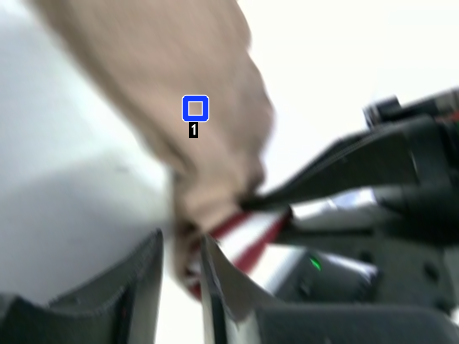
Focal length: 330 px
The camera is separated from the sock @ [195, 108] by 15.3cm.
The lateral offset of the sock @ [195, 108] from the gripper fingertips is 0.6cm to the right.
